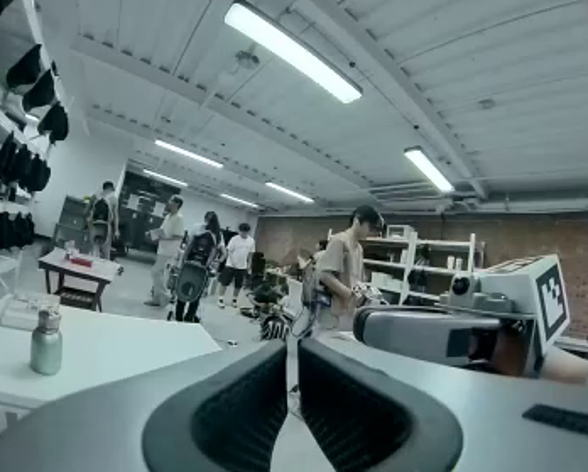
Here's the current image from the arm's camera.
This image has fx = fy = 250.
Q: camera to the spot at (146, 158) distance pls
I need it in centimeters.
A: 454 centimeters or so.
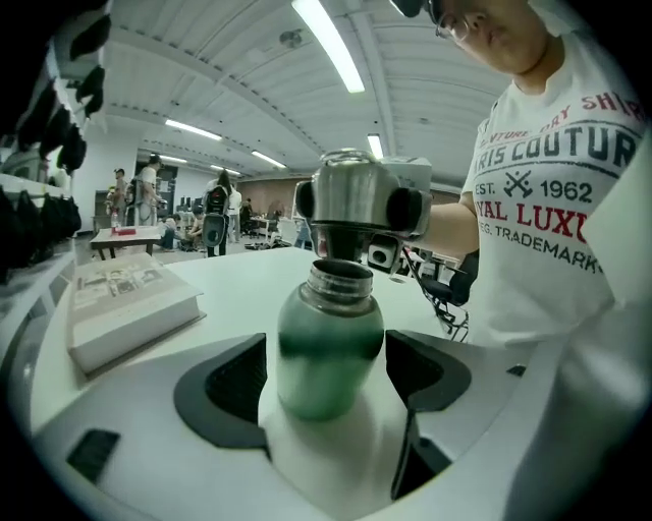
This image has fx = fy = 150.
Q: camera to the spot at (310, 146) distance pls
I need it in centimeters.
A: 315 centimeters or so.
